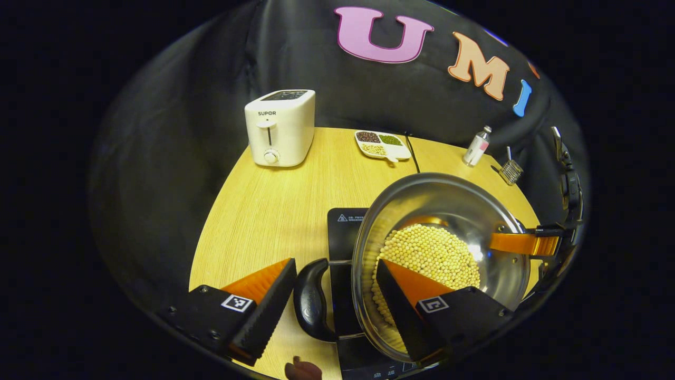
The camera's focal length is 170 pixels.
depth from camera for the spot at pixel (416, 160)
0.461 m
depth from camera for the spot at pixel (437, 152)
0.520 m
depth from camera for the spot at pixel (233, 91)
0.375 m
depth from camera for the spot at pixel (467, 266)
0.160 m
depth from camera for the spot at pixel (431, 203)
0.203 m
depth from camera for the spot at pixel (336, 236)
0.212 m
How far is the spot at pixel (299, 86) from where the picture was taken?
0.457 m
